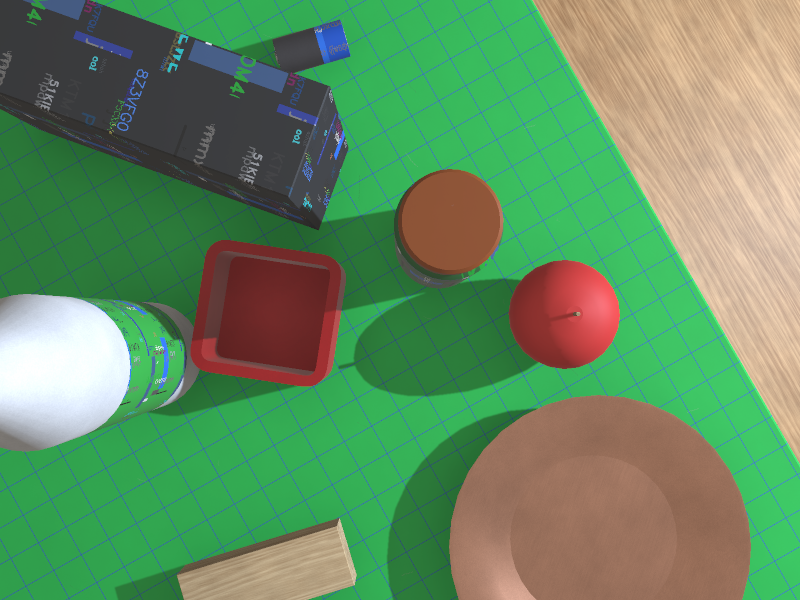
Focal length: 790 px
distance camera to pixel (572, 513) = 55.9 centimeters
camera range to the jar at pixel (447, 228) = 42.6 centimeters
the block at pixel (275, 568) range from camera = 53.9 centimeters
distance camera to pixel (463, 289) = 56.7 centimeters
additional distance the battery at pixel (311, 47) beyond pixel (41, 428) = 18.6 centimeters
